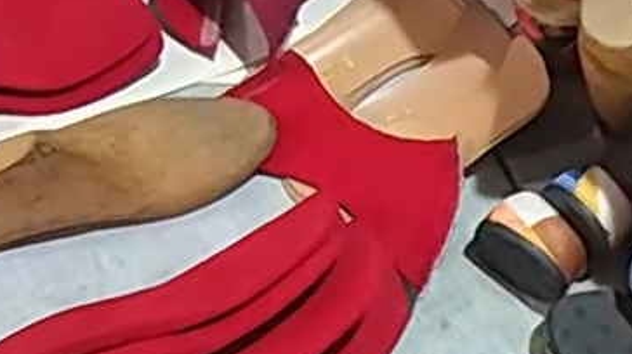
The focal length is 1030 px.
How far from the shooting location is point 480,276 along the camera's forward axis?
64.1 cm

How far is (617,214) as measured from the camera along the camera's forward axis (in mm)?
589

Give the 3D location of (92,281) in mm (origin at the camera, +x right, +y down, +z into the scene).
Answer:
(-137, 65, 630)

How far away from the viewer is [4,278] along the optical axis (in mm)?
634

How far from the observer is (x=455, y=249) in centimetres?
64.6

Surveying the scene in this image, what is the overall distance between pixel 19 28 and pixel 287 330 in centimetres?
27.4

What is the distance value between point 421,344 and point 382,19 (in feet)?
0.729

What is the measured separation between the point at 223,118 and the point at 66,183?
0.105m

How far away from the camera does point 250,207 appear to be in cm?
65.6

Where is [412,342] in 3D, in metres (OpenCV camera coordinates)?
(0.057, 0.098, 0.609)

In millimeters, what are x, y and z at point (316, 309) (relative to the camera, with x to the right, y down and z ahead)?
(0, 72, 563)

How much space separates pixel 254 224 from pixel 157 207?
0.062m

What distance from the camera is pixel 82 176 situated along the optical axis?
0.604 m

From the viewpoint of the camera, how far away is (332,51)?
2.249 ft

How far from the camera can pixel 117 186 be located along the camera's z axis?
0.617m

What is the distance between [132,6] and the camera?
26.37 inches

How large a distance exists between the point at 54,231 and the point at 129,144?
76 millimetres
